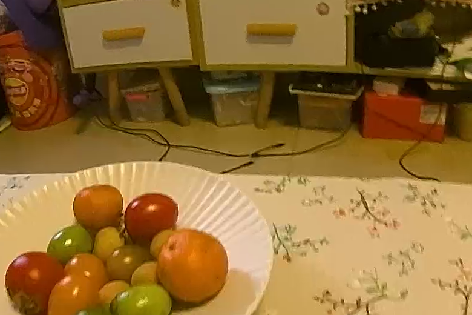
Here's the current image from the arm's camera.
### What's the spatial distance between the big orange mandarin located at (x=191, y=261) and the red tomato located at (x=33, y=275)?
9.9 centimeters

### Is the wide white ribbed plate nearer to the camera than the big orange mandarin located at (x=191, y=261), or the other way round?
the big orange mandarin

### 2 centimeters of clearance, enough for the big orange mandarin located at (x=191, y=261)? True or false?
false

